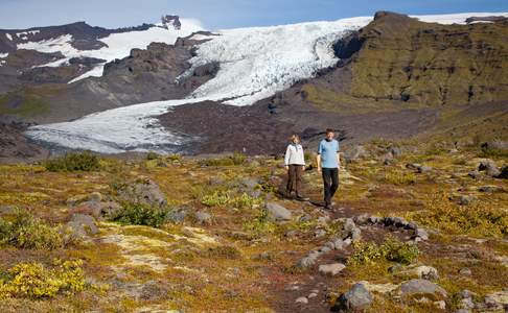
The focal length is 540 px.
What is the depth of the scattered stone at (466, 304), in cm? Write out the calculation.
Endpoints: (459, 303), (474, 303)
True size: about 26.7 cm
Size in the image = 474 - 459 = 15 px
Depth = focal length * true size / size in the image = 540 * 26.7 / 15 = 961.2 cm
